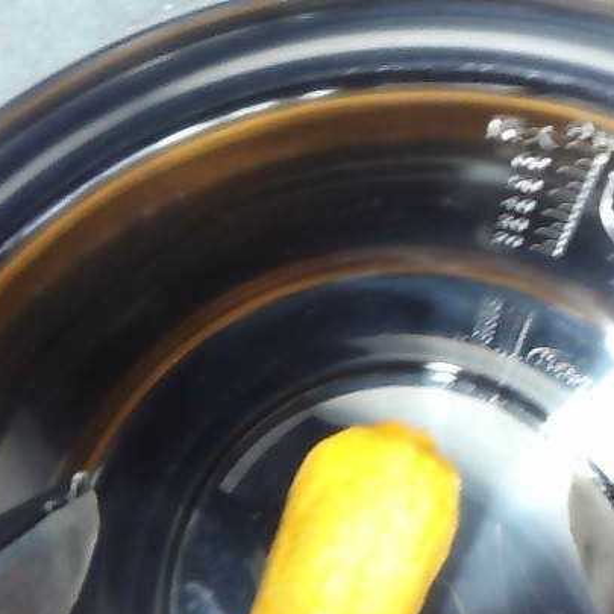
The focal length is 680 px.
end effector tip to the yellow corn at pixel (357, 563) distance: 0.024 m
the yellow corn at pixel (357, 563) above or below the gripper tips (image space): below
